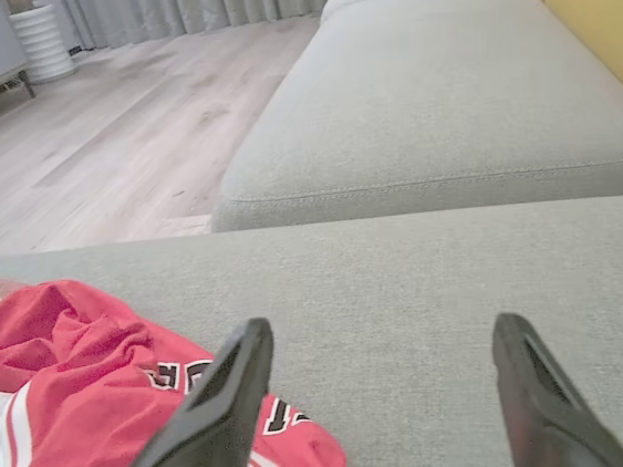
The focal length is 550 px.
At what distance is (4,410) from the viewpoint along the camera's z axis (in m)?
0.325

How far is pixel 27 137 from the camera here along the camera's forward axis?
242.3 centimetres

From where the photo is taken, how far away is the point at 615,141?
0.584 metres

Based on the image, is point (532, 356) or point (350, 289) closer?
point (532, 356)

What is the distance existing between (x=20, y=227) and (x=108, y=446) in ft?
5.124

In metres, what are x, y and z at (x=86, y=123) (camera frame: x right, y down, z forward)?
(-0.917, -0.446, 2.421)

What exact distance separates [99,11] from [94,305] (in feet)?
13.129

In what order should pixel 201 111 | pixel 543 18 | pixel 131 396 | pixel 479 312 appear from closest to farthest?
pixel 131 396
pixel 479 312
pixel 543 18
pixel 201 111

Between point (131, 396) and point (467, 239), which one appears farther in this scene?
point (467, 239)

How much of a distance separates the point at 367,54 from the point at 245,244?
611mm

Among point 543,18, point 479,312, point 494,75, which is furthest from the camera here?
point 543,18

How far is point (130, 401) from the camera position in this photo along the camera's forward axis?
0.834ft

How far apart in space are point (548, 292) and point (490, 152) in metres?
0.308

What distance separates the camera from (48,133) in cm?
241.6

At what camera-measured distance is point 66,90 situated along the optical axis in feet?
10.115

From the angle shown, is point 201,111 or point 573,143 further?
point 201,111

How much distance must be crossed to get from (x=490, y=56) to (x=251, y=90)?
162.7cm

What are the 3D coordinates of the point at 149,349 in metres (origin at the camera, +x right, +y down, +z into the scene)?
(-0.101, 0.074, 0.352)

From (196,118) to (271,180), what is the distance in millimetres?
1592

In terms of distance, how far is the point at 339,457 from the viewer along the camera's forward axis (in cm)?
21.6

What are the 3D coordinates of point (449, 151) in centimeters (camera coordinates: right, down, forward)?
(15.8, -9.4, 62.2)

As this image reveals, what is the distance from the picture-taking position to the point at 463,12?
3.838ft

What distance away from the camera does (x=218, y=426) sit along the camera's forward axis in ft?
0.259
